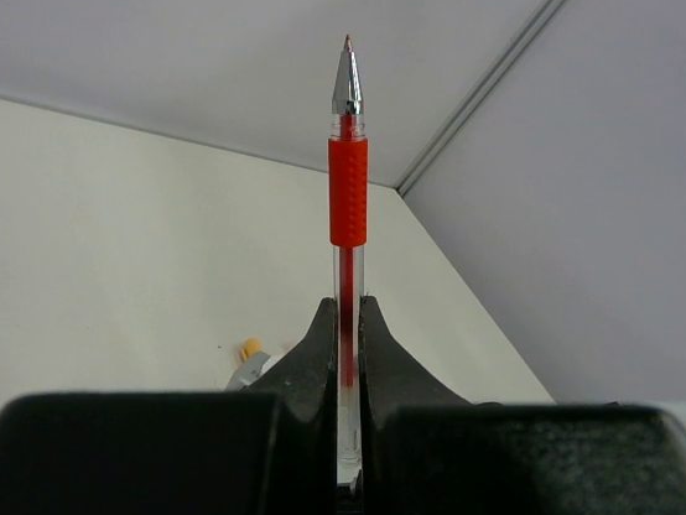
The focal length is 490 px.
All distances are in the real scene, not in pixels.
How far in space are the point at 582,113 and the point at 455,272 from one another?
36.7 centimetres

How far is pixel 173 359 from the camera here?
0.444 metres

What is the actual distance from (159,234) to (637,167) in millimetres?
742

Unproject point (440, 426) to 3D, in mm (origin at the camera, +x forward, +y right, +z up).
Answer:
(34, 7, -12)

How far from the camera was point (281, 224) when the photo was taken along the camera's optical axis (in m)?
0.703

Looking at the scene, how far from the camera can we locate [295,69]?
2.456 ft

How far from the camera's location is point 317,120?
0.850 meters

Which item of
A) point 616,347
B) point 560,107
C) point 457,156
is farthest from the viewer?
point 457,156

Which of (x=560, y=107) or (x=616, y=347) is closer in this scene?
(x=616, y=347)

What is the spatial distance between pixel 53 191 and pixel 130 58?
0.223 meters

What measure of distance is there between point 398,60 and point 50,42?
0.519 metres

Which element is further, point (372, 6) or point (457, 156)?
point (457, 156)

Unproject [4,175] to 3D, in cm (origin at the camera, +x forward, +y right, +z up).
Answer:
(48.0, -33.4, 8.1)

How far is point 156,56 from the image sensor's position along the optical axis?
0.633m

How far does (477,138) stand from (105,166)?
713 millimetres

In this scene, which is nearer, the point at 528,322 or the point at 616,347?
the point at 616,347

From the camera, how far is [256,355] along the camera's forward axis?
0.963ft

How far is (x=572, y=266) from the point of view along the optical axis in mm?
853

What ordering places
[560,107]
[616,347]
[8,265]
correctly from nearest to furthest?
1. [8,265]
2. [616,347]
3. [560,107]

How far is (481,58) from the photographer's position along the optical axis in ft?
3.010

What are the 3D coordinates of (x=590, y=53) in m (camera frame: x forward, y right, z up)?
(0.840, 0.440, 0.363)

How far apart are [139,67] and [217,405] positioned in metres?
0.703

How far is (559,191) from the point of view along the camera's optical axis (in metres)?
0.874
